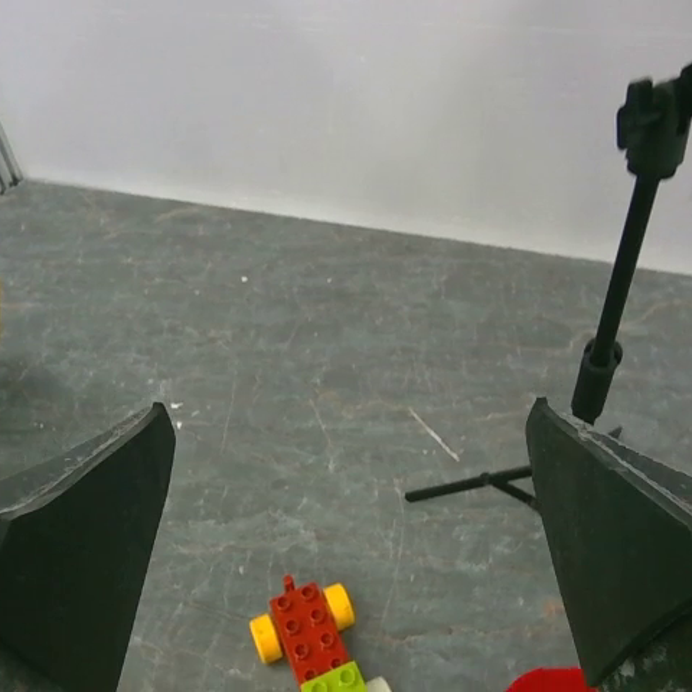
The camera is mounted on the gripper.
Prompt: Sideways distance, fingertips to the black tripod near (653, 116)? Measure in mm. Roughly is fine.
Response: 123 mm to the right.

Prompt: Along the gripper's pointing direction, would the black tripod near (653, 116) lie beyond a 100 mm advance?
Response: Yes.

